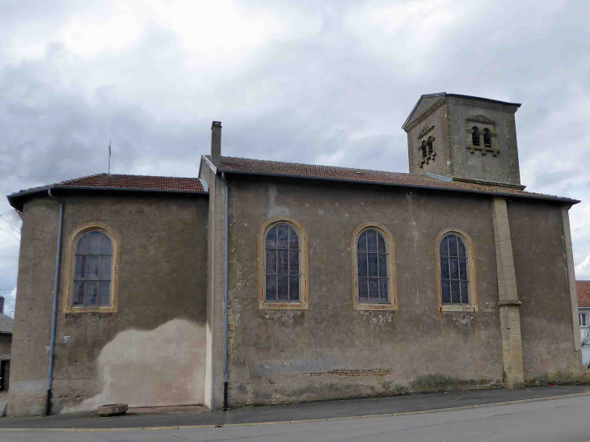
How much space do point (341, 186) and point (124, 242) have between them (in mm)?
6375

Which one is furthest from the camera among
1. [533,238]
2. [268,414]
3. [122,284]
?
[533,238]

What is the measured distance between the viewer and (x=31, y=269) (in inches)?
567

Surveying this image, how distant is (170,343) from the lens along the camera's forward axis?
14.7 m

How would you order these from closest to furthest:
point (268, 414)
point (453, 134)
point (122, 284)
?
point (268, 414)
point (122, 284)
point (453, 134)

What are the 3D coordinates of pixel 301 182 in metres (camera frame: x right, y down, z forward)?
(0.17, -1.11, 15.30)

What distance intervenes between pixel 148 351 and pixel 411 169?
49.9 ft

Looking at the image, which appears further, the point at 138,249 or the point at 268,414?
the point at 138,249

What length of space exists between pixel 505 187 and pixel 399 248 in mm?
8560

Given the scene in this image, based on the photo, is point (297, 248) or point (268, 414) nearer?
point (268, 414)

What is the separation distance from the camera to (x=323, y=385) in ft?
46.9

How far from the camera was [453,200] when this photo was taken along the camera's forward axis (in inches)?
664

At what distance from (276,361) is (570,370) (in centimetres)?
970

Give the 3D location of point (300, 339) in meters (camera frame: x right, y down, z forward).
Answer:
(0.14, 3.18, 14.34)

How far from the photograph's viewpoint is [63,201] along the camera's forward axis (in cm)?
1484

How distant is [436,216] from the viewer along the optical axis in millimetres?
16516

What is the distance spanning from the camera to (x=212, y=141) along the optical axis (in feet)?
53.6

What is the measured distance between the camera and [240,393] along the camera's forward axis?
13.5 meters

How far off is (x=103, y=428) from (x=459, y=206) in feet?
38.8

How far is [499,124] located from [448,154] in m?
3.08

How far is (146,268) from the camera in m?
14.9

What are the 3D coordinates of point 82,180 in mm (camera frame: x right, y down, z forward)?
(-6274, -1190, 15766)
